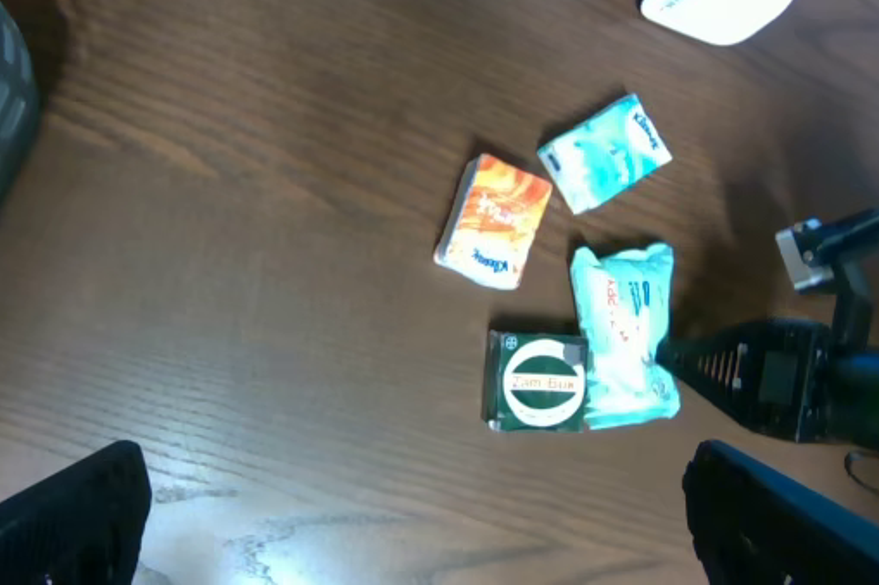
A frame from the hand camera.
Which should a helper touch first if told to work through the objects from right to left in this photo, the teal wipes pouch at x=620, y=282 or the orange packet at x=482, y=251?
The teal wipes pouch.
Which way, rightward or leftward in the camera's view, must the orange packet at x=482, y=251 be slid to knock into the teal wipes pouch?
Rightward.
